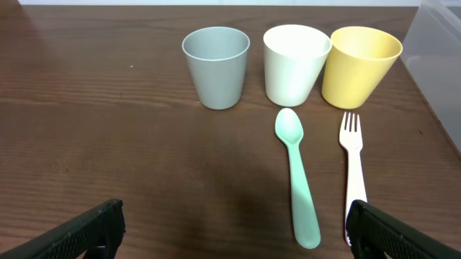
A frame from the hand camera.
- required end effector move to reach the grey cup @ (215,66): Left: 1.7 centimetres, up: 2.3 centimetres, forward: 18.2 centimetres.
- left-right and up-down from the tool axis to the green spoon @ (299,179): Right: 6.8 centimetres, down: 7.5 centimetres.
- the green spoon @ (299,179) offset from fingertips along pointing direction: 11.8 centimetres.
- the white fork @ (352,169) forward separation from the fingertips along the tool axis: 13.0 centimetres.
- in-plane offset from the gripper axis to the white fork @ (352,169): Right: 12.7 centimetres, down: 7.2 centimetres.
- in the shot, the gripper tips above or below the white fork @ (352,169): Below.
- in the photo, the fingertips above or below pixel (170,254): Above.
